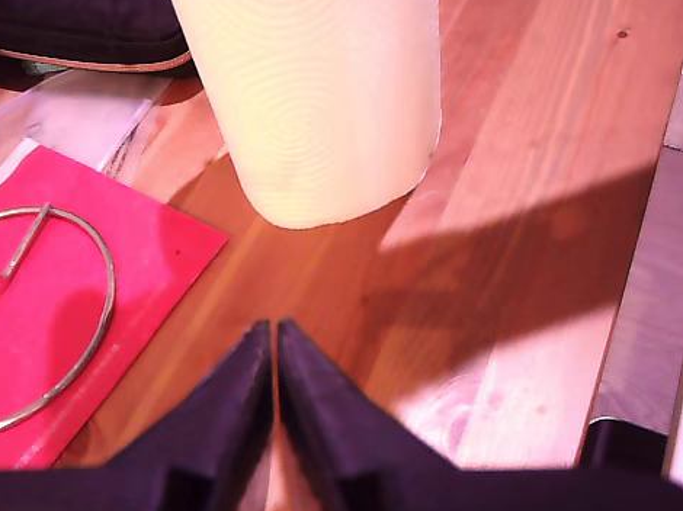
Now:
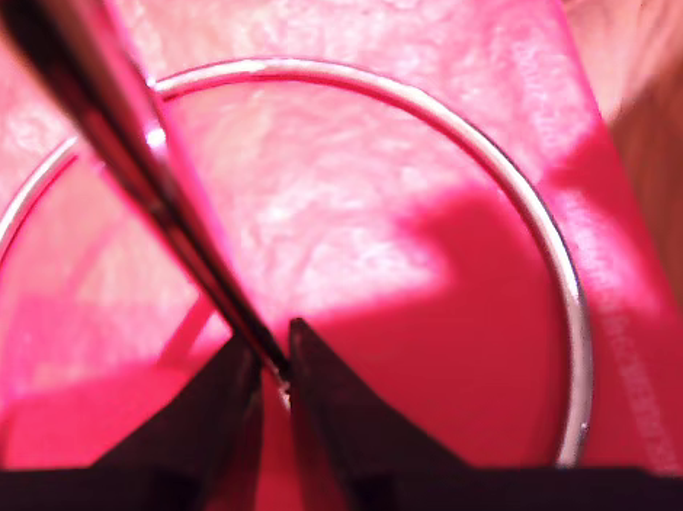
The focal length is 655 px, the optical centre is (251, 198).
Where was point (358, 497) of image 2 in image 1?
on the gripper
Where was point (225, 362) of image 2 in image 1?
on the gripper
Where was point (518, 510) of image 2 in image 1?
on the gripper
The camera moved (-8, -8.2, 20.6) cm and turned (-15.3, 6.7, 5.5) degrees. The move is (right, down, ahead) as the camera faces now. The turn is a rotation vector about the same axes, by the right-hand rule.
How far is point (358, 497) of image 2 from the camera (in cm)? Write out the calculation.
Match in image 1: it moves with the camera, so can't triangulate
Depth by eye ≈ 7.2 cm
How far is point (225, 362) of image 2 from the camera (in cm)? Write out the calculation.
Match in image 1: it moves with the camera, so can't triangulate
Depth by eye ≈ 11.1 cm
